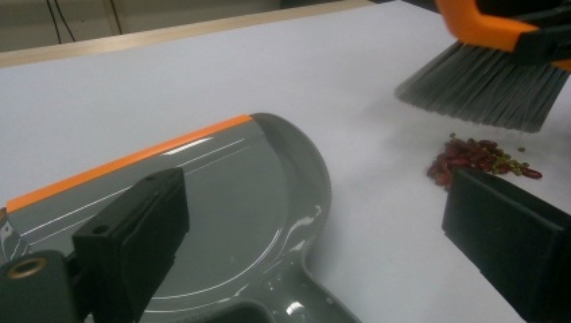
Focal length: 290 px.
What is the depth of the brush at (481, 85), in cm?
21.2
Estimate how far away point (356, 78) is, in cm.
34.4
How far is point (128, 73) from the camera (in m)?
0.305
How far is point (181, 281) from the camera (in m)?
0.152
